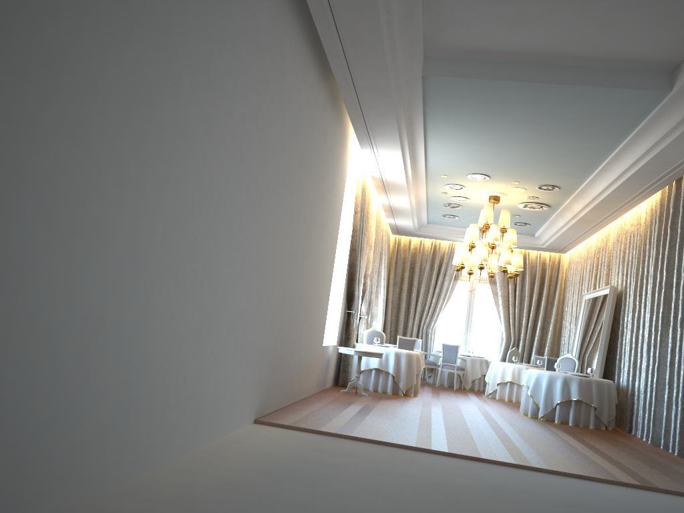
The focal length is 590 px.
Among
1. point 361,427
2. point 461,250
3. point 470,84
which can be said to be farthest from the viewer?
point 461,250

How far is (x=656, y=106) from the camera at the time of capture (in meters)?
7.34

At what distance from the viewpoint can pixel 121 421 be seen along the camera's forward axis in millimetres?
3510

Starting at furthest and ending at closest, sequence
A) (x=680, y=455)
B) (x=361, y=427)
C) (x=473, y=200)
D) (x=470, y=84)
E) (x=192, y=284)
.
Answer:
(x=473, y=200) > (x=680, y=455) > (x=470, y=84) > (x=361, y=427) > (x=192, y=284)

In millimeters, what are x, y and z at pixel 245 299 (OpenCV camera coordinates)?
(-898, 401, 5511)

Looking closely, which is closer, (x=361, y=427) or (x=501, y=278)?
(x=361, y=427)

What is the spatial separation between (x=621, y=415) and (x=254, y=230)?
27.7ft

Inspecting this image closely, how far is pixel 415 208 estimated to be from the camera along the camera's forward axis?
13990mm

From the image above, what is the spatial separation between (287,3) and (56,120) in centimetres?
367

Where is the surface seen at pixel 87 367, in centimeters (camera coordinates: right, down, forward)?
(-133, 58, 309)

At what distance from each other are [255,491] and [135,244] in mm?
1753

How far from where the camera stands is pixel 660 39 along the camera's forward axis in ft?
20.6

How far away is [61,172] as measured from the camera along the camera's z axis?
270cm

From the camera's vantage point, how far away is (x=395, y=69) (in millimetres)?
6861

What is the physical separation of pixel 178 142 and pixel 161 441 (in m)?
2.04

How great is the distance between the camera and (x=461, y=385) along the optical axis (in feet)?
50.2

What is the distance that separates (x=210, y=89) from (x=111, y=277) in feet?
5.46

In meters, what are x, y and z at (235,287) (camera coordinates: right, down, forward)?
(-0.94, 0.27, 5.20)

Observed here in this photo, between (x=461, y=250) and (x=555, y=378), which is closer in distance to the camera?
(x=555, y=378)

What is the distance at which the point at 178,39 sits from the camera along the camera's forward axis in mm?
3646

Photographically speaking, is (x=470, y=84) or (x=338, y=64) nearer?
(x=338, y=64)

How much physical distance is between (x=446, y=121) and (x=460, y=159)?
1.84 m

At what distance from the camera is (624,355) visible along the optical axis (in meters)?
11.0
